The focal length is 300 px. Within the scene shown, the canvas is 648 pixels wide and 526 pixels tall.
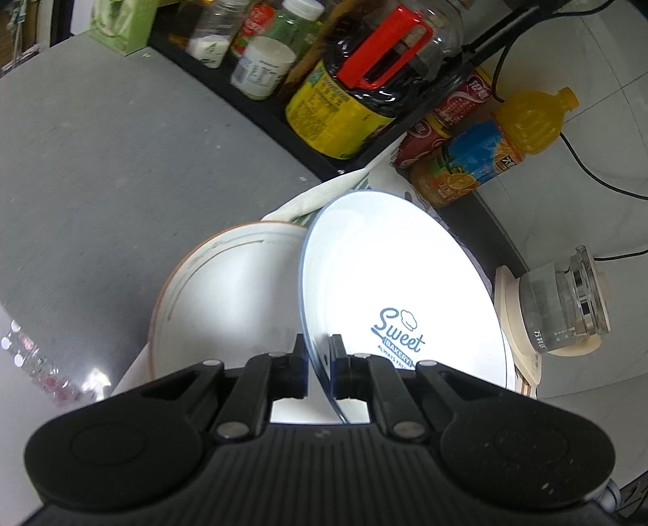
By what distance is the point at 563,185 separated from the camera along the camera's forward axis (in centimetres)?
36.2

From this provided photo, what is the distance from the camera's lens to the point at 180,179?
0.23m

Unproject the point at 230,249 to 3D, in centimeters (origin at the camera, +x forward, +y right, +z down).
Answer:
(20.4, -6.4, -1.4)

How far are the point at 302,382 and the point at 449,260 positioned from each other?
0.589 ft

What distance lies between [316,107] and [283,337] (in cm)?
20.7

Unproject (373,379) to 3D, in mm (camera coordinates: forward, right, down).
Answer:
(88, 16, 34)

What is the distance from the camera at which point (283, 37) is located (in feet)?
0.76

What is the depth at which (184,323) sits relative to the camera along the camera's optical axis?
0.17m

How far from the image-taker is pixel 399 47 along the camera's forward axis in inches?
7.87

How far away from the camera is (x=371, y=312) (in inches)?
7.67

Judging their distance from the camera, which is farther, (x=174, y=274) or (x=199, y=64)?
(x=199, y=64)

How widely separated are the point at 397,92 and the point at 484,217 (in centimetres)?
31.8

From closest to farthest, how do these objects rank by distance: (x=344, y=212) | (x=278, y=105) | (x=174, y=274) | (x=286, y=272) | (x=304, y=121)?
(x=174, y=274)
(x=344, y=212)
(x=286, y=272)
(x=304, y=121)
(x=278, y=105)

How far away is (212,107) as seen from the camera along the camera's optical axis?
270 mm

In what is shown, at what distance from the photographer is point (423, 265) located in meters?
0.23

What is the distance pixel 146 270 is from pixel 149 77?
0.22 metres

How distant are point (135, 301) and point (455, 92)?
0.40 meters

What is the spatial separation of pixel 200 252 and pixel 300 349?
0.347 ft

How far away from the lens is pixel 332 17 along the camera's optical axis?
216 millimetres

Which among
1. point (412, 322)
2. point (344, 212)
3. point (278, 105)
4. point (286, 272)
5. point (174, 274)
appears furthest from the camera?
point (278, 105)

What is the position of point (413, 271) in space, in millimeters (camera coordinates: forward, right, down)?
(223, 69, 1)
